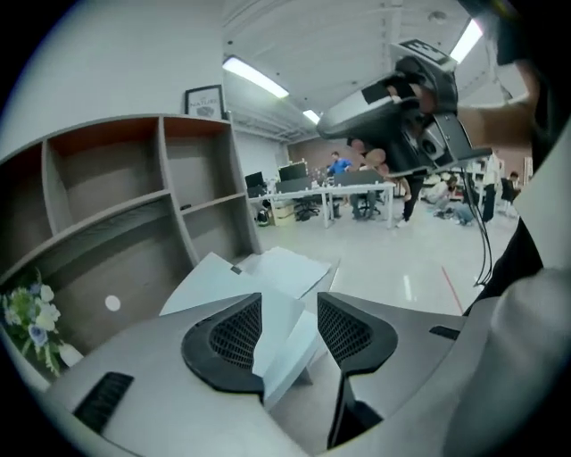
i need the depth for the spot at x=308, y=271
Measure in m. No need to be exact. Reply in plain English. I'd estimate 0.4 m.
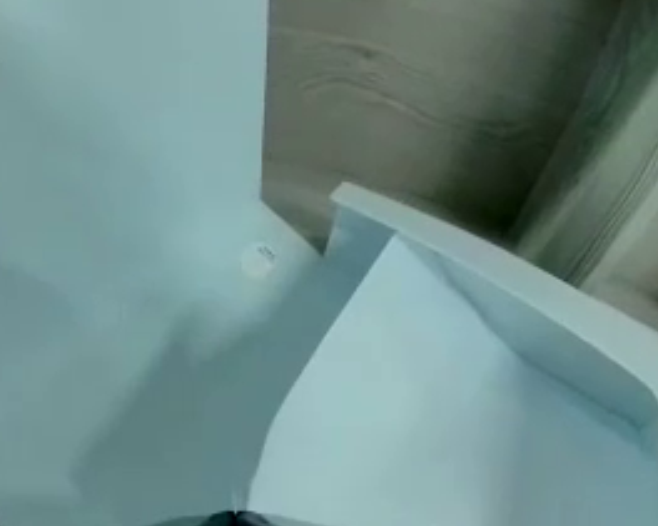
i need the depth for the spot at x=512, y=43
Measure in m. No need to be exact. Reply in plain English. I'd estimate 0.3 m.
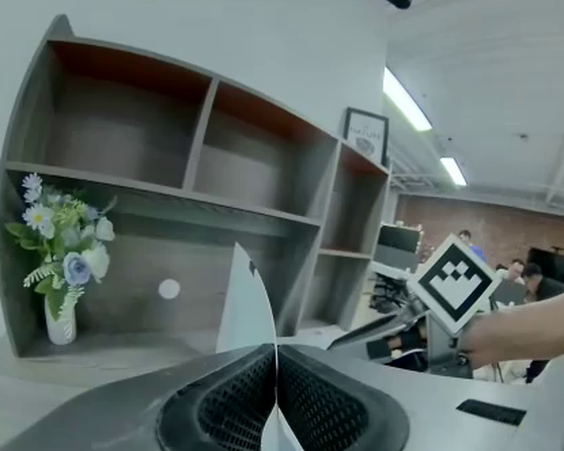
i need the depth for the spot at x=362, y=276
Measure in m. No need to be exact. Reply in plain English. I'd estimate 0.7 m.
